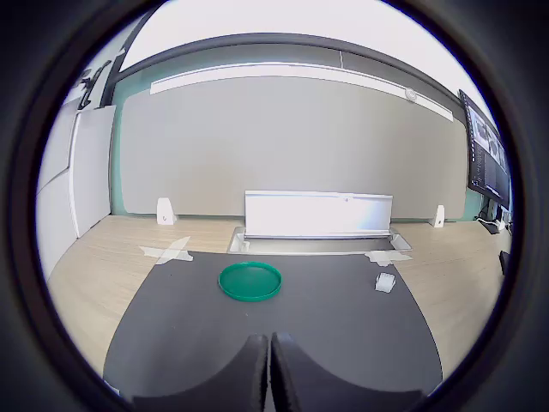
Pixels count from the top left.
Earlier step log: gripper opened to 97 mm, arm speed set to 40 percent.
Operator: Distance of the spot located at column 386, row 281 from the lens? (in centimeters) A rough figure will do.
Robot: Maybe 29 centimetres.
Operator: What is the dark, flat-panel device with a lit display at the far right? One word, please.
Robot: Monitor
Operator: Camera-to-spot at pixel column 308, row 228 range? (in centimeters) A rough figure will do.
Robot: It's about 49 centimetres away.
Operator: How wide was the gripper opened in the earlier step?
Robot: 97 mm
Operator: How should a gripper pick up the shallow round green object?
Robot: Grip it gently by its raised rim and keep it level while lifting.
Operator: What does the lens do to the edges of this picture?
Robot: Curves them, with dark rounded corners
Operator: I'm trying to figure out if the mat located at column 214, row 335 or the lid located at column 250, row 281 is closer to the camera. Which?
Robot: The mat is closer to the camera.
